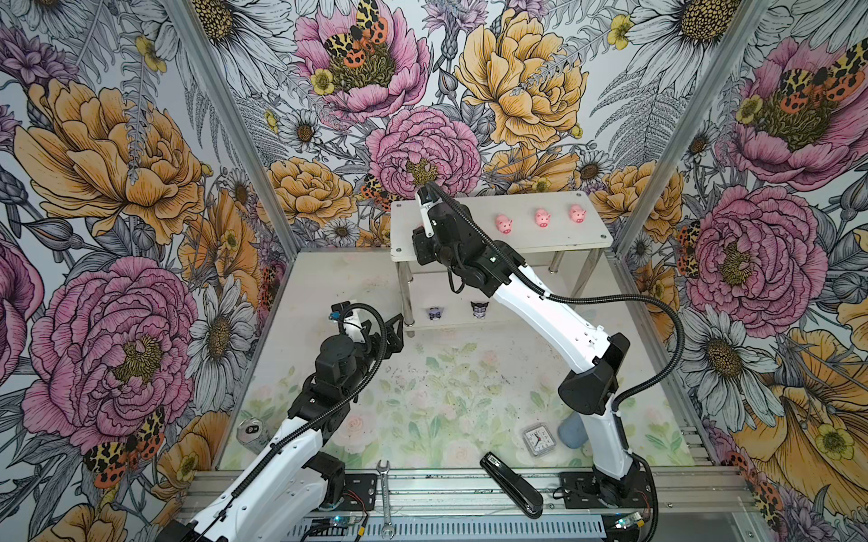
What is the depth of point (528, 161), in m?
1.014
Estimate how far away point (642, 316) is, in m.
1.106
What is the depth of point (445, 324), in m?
0.961
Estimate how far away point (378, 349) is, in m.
0.701
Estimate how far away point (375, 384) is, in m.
0.913
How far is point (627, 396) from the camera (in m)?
0.544
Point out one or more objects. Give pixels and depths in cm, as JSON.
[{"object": "black white kuromi toy", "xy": [478, 310], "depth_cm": 93.8}]
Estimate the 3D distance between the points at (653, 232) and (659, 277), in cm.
14.4
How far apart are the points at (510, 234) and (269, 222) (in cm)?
78.6
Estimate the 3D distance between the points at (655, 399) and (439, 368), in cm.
56.8
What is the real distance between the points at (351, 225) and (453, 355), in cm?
57.1
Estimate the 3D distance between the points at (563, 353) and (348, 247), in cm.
93.5
